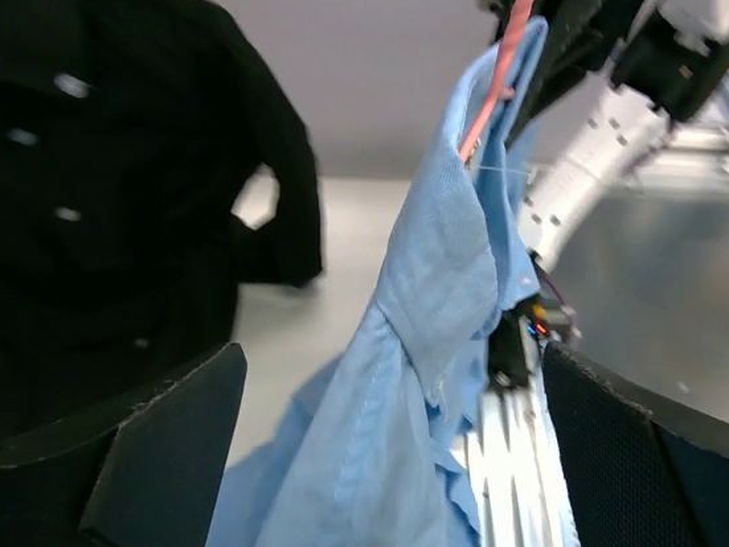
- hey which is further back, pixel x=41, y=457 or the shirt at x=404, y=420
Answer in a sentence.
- In terms of distance to the camera, between pixel x=41, y=457 and the shirt at x=404, y=420 the larger belongs to the shirt at x=404, y=420.
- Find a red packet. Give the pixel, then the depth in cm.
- I don't see any red packet in this image.
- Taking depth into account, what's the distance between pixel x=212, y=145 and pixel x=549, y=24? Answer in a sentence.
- Taking depth into account, pixel x=212, y=145 and pixel x=549, y=24 are 35.5 cm apart.
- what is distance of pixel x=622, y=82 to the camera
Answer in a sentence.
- Pixel x=622, y=82 lies at roughly 49.6 cm from the camera.
